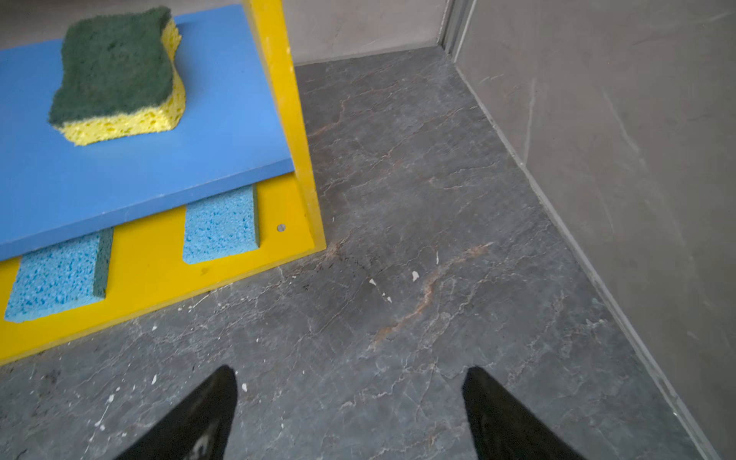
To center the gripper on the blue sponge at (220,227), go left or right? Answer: The blue sponge at (220,227)? left.
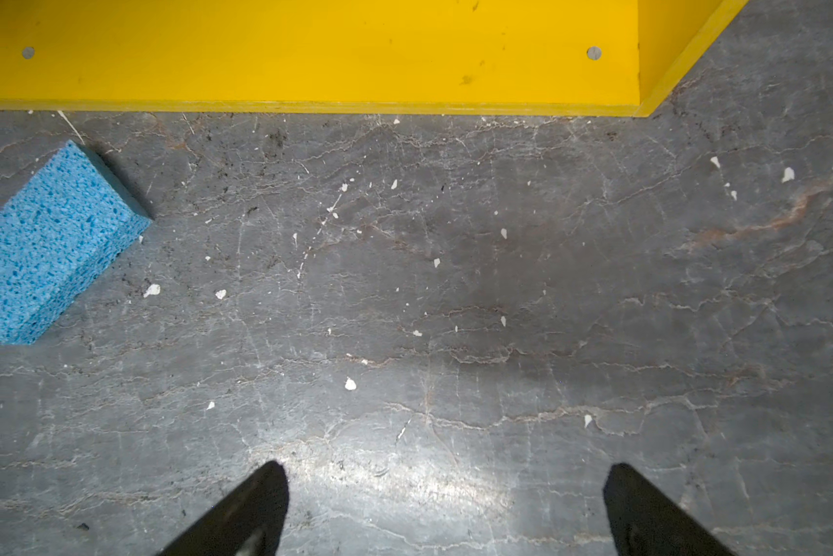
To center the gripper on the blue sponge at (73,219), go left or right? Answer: The blue sponge at (73,219)? left.
